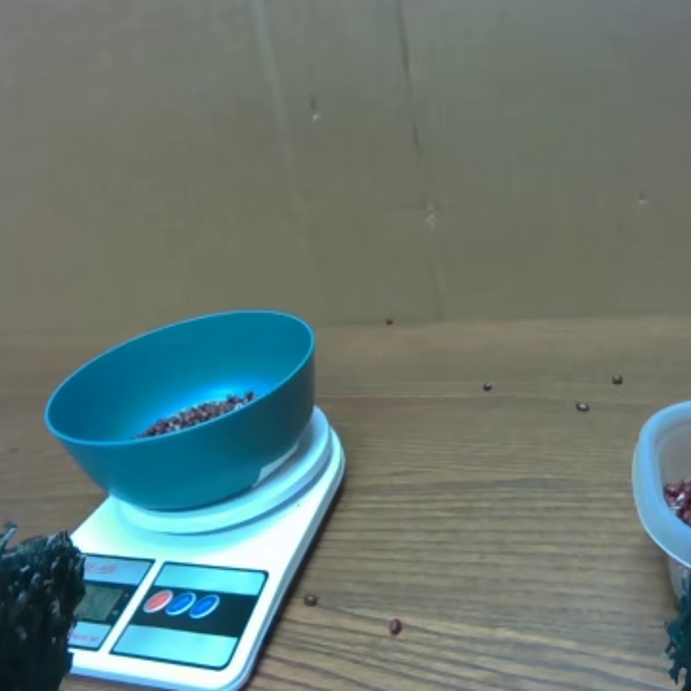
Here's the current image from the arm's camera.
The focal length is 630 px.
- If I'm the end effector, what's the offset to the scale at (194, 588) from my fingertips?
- left: 4.1 inches / down: 7.4 inches / forward: 6.9 inches
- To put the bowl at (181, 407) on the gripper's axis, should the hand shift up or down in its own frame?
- down
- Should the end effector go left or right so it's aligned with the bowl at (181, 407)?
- left
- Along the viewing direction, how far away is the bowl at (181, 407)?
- 18.3 inches
